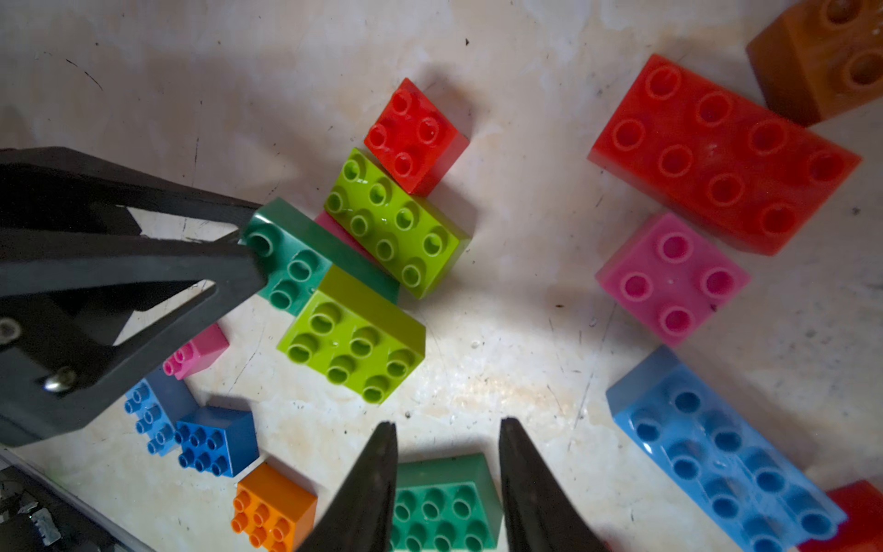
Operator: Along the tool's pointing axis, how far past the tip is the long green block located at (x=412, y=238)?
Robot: 6.4 centimetres
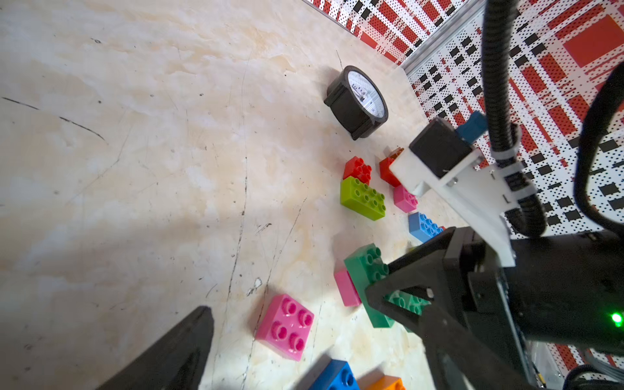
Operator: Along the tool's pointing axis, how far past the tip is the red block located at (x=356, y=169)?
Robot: 20.9 centimetres
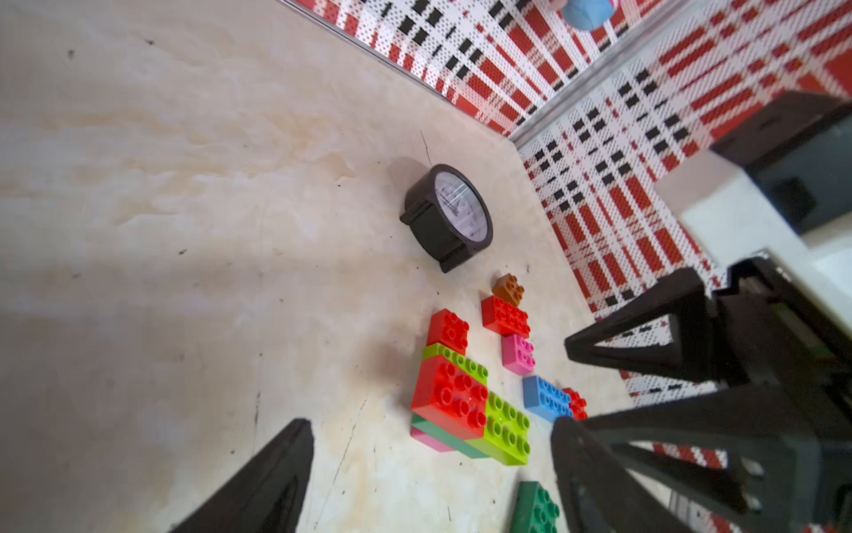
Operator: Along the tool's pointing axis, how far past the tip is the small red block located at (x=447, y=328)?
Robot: 15.4 centimetres
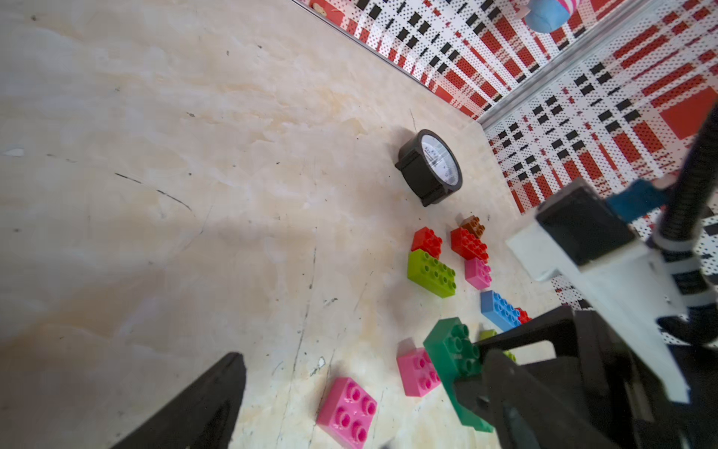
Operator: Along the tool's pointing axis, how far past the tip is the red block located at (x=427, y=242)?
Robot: 20.7 centimetres
